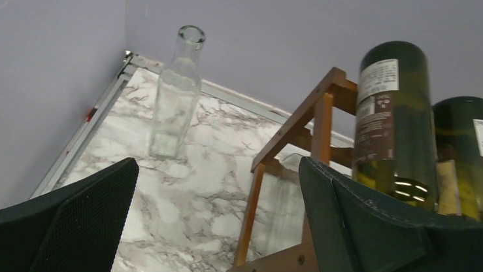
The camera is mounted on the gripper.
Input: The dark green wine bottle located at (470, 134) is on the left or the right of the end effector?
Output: Right.
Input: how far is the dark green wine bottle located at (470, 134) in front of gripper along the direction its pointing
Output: About 99 millimeters.
